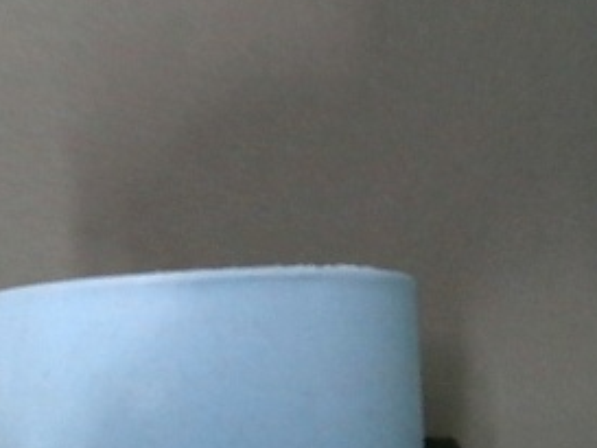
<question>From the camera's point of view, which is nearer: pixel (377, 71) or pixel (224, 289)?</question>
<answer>pixel (224, 289)</answer>
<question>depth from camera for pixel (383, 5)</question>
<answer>20.9 cm</answer>
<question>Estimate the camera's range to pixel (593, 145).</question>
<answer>21.2 cm</answer>
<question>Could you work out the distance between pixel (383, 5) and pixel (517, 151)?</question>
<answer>4.9 cm</answer>
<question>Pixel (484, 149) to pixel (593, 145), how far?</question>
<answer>2.7 cm</answer>
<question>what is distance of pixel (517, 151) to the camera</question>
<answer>21.1 cm</answer>
